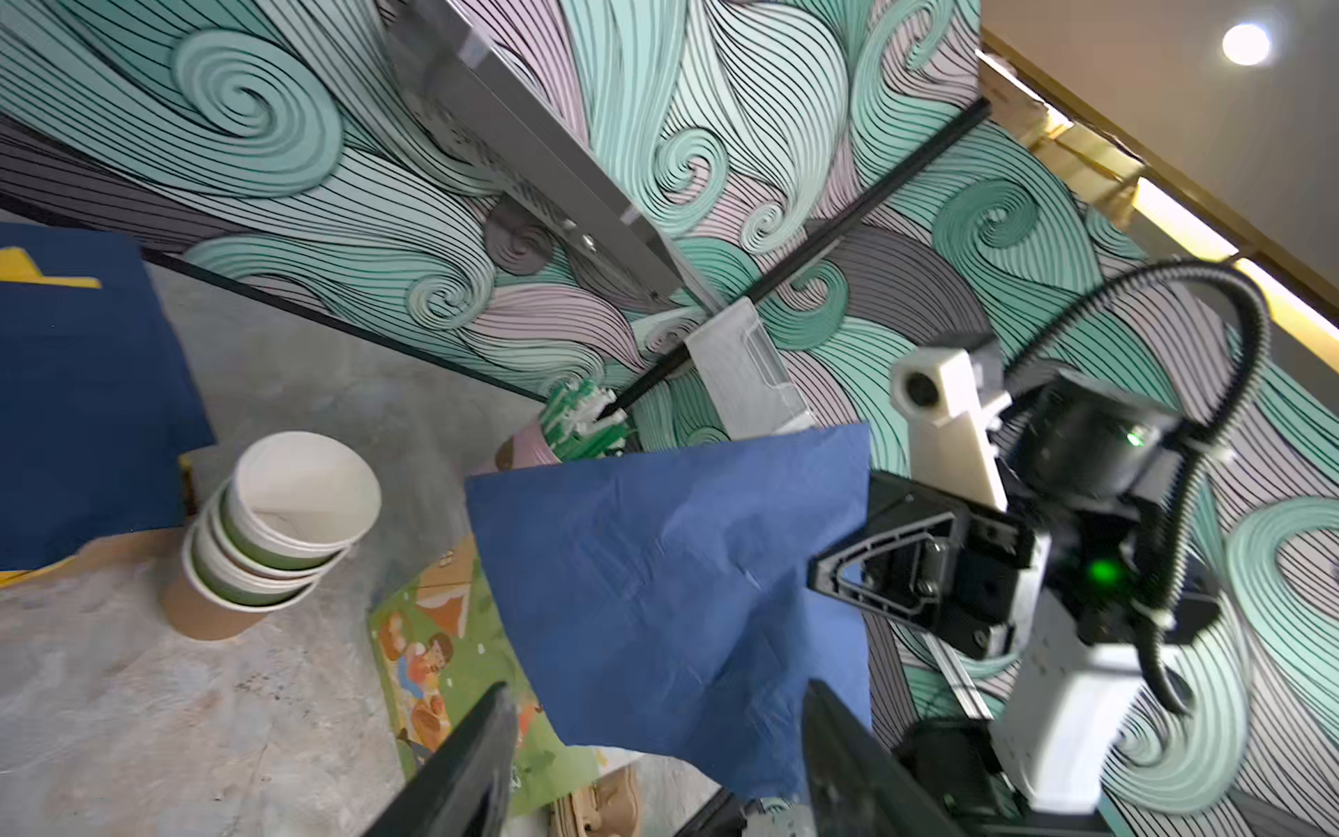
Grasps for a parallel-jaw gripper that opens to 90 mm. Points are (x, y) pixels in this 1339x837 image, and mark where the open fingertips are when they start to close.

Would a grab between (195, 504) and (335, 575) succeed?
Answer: Yes

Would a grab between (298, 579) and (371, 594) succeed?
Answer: No

